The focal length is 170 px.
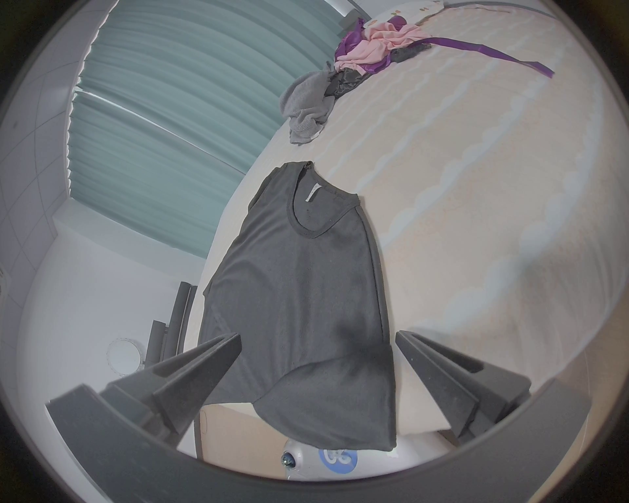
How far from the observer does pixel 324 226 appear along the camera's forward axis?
7.87 inches

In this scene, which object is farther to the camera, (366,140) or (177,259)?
(177,259)

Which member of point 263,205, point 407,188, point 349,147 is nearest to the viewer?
point 407,188

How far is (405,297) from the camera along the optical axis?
0.343 ft

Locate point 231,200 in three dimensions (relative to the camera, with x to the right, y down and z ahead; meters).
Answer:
(-0.617, -0.381, 1.171)

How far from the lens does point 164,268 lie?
6.316ft

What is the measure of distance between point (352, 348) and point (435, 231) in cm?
10.3

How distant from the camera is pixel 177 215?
1.811 m

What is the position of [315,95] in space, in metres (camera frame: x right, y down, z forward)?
(0.004, -0.410, 0.349)

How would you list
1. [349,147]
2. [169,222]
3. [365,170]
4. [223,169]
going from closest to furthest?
[365,170]
[349,147]
[223,169]
[169,222]

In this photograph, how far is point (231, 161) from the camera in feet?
4.932

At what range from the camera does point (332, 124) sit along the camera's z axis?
1.052 ft

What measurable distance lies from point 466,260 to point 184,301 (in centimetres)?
269.9

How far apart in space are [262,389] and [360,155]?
0.323 metres

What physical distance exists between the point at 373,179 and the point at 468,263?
12.6cm

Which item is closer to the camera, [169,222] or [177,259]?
[169,222]

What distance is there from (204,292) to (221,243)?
244 mm

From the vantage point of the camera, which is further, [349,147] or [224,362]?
[349,147]

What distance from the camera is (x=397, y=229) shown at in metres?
0.128

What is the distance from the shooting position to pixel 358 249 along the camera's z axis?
0.490 feet

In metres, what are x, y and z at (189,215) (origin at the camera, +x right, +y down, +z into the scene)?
(-1.602, -0.460, 1.862)

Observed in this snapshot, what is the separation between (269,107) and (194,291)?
2436 mm

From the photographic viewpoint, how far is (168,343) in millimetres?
1482
